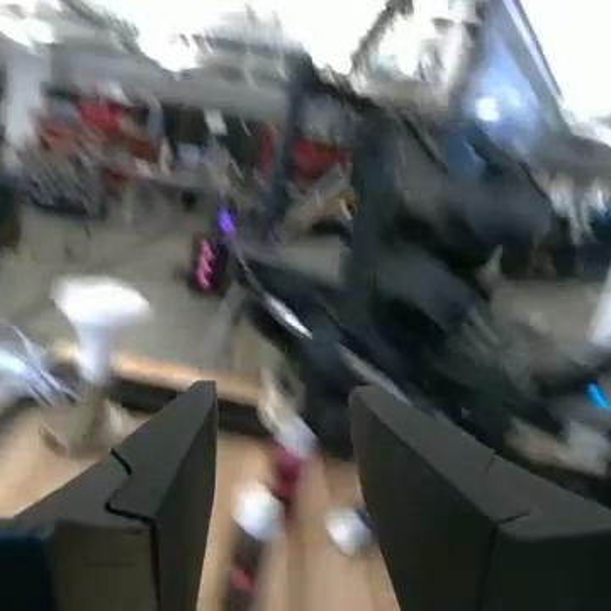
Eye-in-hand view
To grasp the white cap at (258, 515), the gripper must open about 0.038 metres.
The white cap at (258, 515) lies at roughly 0.395 metres from the camera.
